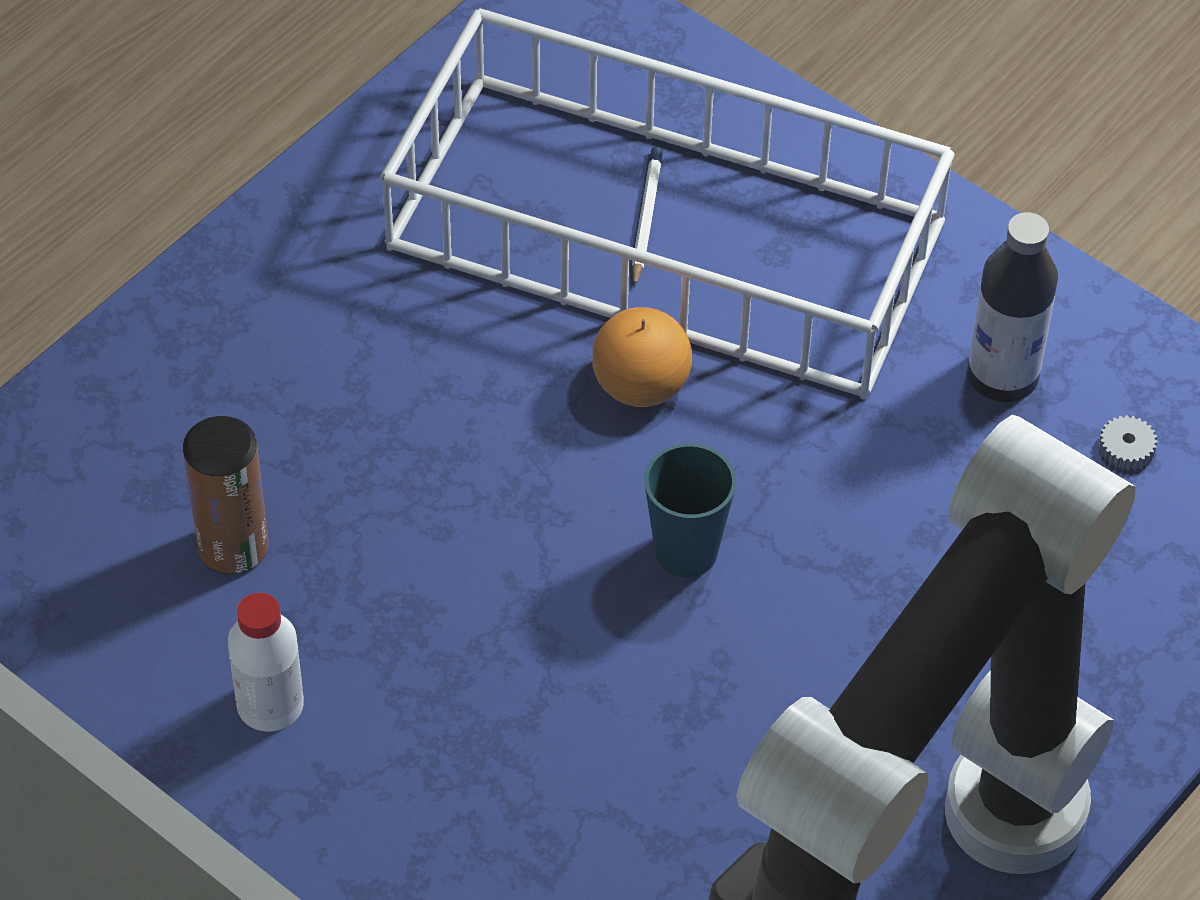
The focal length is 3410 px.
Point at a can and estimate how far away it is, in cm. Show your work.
Pixel: (226, 494)
Edge pixels: (190, 500), (262, 489)
Size in the image = sqrt((262 - 190)**2 + (500 - 489)**2) = 73 px
Actual size ~ 5.3 cm
Distance from the camera = focal length * actual size / size in the image = 3410 * 5.3 / 73 = 247.6 cm
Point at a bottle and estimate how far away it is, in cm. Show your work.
Pixel: (265, 664)
Edge pixels: (231, 666), (298, 657)
Size in the image = sqrt((298 - 231)**2 + (666 - 657)**2) = 68 px
Actual size ~ 4.7 cm
Distance from the camera = focal length * actual size / size in the image = 3410 * 4.7 / 68 = 235.7 cm
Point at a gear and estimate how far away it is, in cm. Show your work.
Pixel: (1127, 443)
Edge pixels: (1100, 436), (1155, 450)
Size in the image = sqrt((1155 - 1100)**2 + (450 - 436)**2) = 57 px
Actual size ~ 4.2 cm
Distance from the camera = focal length * actual size / size in the image = 3410 * 4.2 / 57 = 251.3 cm
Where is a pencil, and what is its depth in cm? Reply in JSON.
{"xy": [647, 208], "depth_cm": 274.1}
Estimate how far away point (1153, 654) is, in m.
2.506
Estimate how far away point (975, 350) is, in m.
2.619
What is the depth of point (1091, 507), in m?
1.989
